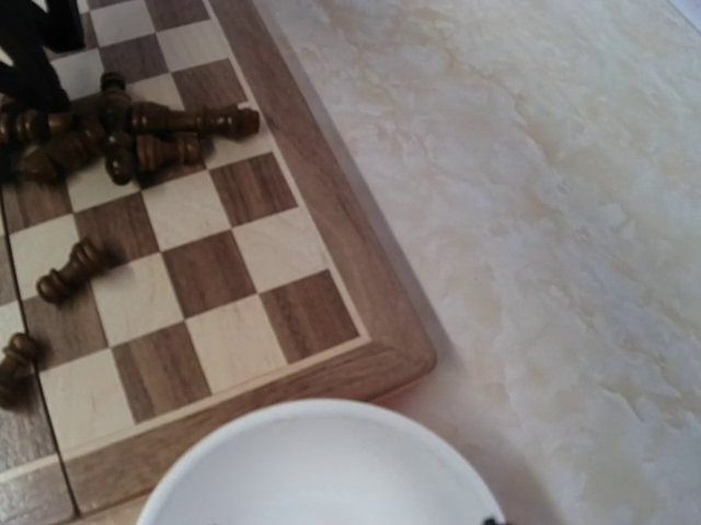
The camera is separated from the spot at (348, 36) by 12.4 inches.
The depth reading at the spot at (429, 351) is 8.4 inches.
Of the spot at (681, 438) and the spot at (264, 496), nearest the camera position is the spot at (264, 496).
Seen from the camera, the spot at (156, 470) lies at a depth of 7.1 inches.
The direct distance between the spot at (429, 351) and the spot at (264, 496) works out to 3.3 inches.
